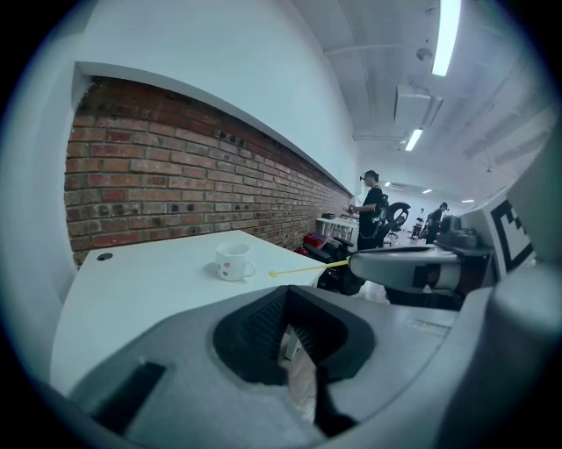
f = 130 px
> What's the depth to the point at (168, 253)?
Around 41.3 centimetres.
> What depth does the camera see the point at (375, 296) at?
Around 148.4 centimetres.
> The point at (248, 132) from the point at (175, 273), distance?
Around 86.4 centimetres.
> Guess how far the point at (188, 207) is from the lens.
Around 57.9 centimetres.
